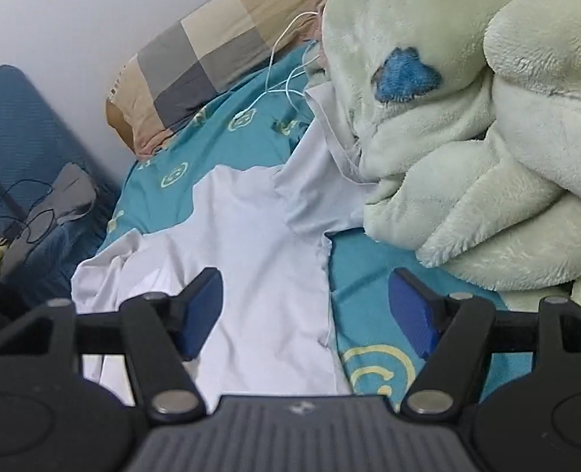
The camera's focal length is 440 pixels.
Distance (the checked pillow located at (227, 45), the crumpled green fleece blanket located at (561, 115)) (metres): 1.00
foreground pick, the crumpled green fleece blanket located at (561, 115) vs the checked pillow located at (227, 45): crumpled green fleece blanket
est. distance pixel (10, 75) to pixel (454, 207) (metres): 1.55
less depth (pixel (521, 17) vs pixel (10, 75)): pixel (521, 17)
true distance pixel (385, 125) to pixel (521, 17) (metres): 0.15
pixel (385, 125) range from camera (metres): 0.33
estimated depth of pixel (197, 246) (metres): 0.58
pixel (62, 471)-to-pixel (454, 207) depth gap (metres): 0.22
